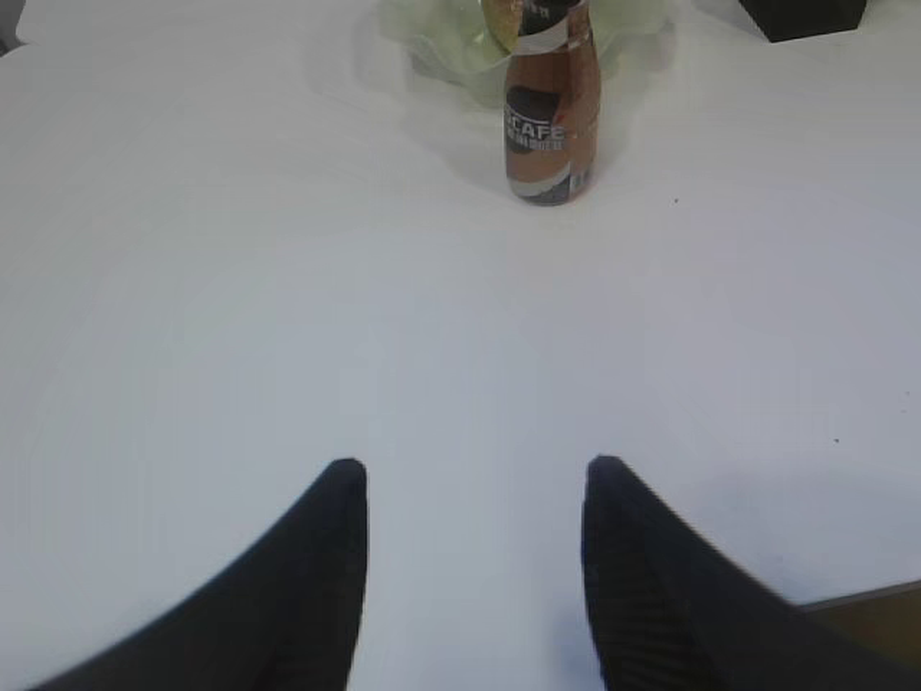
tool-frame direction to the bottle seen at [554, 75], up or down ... Up.
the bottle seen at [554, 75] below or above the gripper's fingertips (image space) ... Above.
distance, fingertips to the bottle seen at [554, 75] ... 32.2cm.
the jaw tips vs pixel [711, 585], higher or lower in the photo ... Higher.
